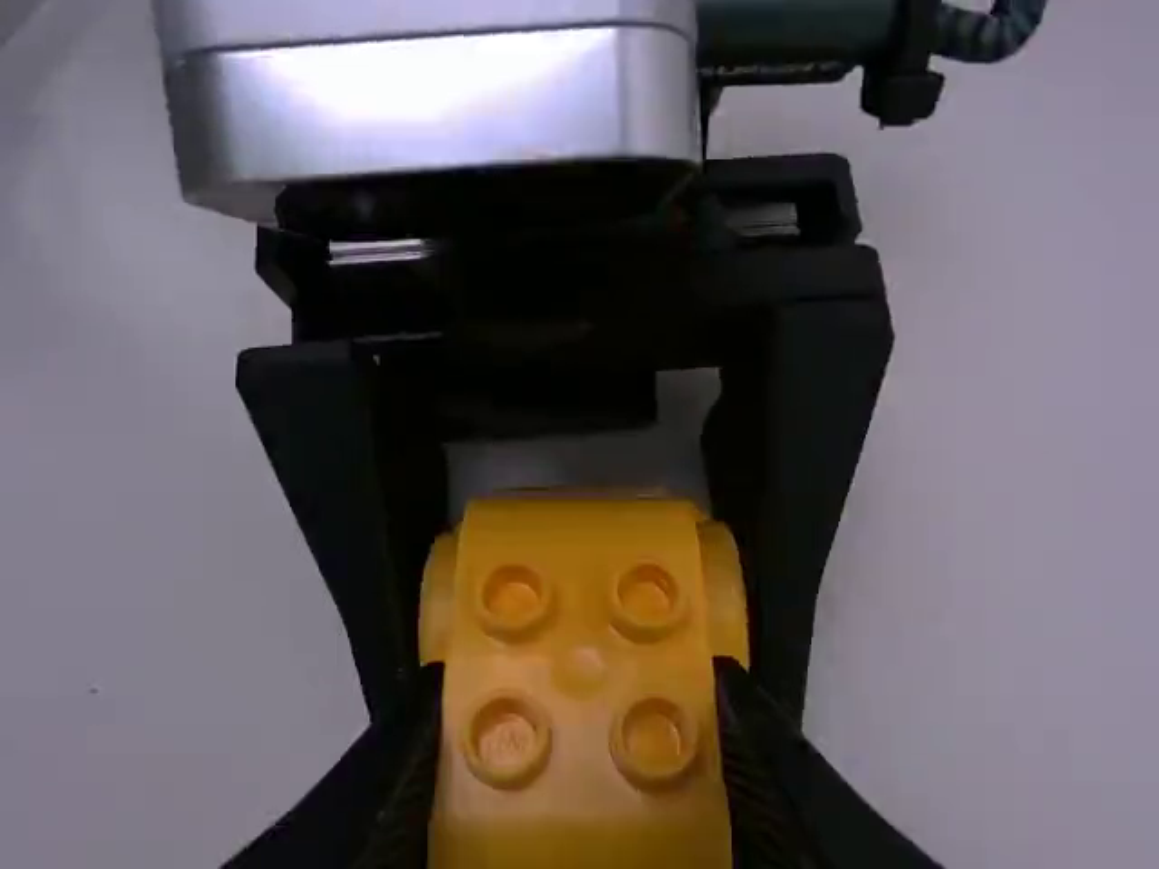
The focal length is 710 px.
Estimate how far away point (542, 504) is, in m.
0.100
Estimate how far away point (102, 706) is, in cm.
14.3
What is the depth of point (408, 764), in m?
0.066
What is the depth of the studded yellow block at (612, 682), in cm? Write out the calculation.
Actual size ≈ 3.1 cm
Opposite edges: (446, 682), (712, 682)
Apparent size = 712 − 446 = 266 px
Distance = focal length × actual size ÷ apparent size = 710 × 3.1 ÷ 266 = 8.3 cm
